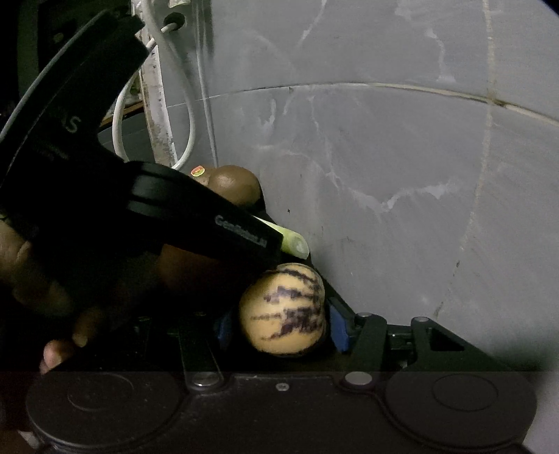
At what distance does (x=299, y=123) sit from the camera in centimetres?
17.5

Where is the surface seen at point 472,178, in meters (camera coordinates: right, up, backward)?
(0.066, 0.022, -0.071)

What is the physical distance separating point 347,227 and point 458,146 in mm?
94

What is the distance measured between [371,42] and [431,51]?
0.03m

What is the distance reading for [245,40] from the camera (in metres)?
0.21

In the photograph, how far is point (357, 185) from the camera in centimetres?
13.8

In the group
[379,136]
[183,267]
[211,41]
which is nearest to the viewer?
[379,136]

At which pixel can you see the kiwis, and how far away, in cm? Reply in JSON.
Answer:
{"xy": [232, 184], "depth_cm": 29.0}

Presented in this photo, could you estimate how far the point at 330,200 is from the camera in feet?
0.56

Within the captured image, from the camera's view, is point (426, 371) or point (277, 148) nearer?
point (426, 371)

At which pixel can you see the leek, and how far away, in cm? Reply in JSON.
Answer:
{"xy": [295, 244], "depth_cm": 22.4}

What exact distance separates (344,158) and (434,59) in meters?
0.08

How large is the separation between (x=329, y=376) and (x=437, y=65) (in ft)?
0.35

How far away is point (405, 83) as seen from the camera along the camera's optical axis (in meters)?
0.08

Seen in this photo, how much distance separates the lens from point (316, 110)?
14.9 centimetres

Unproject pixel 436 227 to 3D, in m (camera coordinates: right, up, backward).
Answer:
(0.063, 0.006, -0.095)

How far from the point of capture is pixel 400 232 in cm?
11.6

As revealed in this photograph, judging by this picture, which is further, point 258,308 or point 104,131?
point 104,131

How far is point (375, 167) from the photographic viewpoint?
11.9 cm
